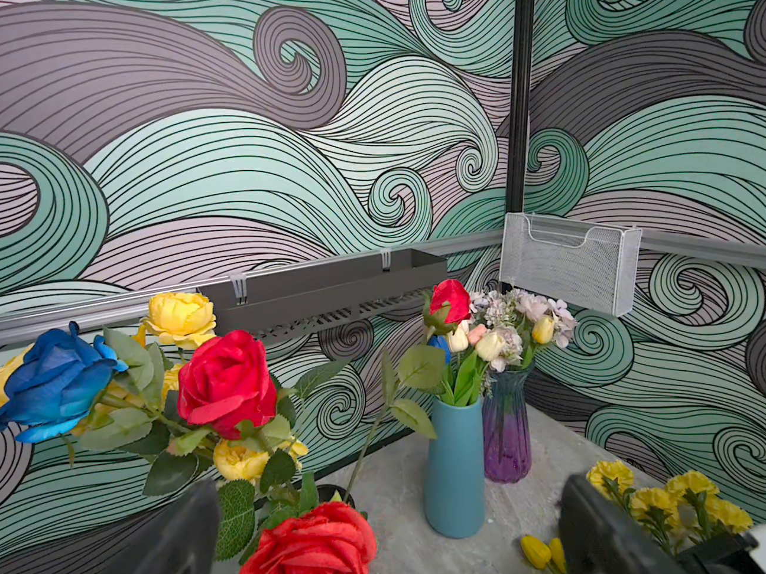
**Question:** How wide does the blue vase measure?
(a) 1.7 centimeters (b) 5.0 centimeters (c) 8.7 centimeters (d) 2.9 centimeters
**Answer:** (c) 8.7 centimeters

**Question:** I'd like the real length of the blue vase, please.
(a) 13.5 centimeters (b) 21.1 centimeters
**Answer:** (b) 21.1 centimeters

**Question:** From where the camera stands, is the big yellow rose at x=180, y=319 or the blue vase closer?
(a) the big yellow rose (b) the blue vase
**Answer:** (a) the big yellow rose

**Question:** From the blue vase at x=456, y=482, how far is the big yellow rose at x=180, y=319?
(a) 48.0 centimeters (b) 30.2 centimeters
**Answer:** (a) 48.0 centimeters

